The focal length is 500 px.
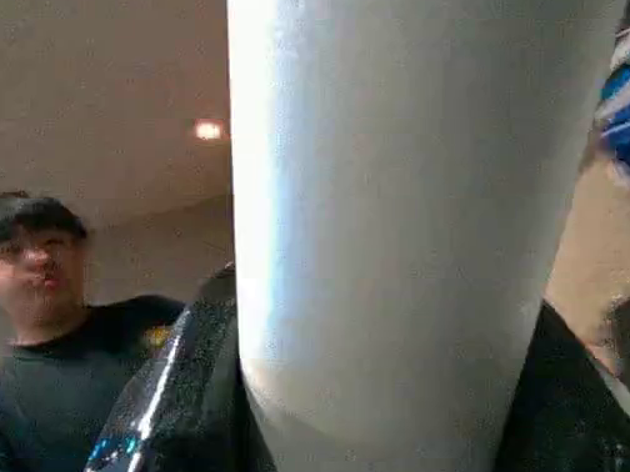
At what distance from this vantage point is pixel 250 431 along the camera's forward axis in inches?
2.81

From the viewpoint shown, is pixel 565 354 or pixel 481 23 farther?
pixel 565 354

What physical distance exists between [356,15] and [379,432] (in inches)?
1.91

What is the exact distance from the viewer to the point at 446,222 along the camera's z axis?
0.170 feet

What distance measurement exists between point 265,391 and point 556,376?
0.130 feet

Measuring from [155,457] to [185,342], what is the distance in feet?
0.058

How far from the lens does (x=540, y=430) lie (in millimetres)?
66

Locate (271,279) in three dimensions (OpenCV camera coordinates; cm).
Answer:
(-0.5, 0.5, 6.0)

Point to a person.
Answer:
[28, 363]

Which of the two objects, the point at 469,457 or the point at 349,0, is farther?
the point at 469,457

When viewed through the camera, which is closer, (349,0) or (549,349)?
(349,0)

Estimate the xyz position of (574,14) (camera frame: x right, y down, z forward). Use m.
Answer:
(0.024, -0.021, 0.046)

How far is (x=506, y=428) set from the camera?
73mm

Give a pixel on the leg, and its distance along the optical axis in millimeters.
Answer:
(415, 189), 51 millimeters

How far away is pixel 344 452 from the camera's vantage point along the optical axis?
2.52 inches

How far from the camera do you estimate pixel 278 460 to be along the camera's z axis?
0.226 feet

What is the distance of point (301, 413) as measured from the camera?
6.4cm

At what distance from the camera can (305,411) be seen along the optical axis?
0.208 ft
